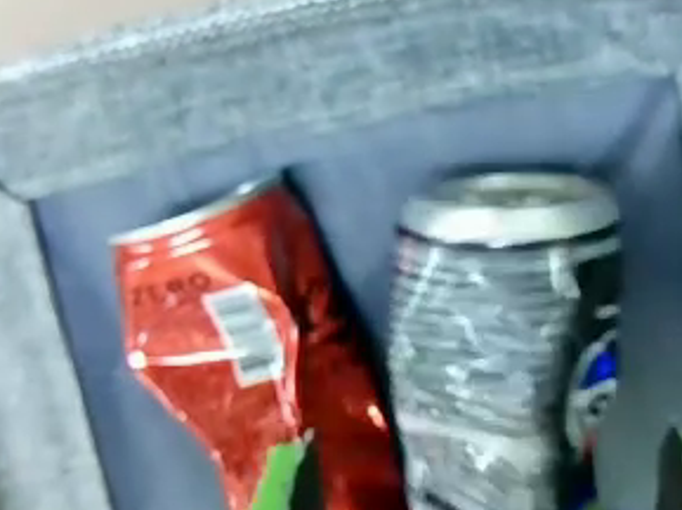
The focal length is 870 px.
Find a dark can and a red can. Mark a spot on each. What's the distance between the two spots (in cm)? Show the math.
Dark can: pixel (496, 355), depth ≈ 19.0 cm
Red can: pixel (241, 371), depth ≈ 22.1 cm
Difference across the image ≈ 6.4 cm
Depth difference = 22.1 - 19.0 = 3.1 cm
Straight-line distance = √(difference across the image² + depth difference²) = √(6.4² + 3.1²) = 7.1 cm
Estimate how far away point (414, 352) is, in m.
0.199
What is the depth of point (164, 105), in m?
0.247
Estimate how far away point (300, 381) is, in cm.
22.5
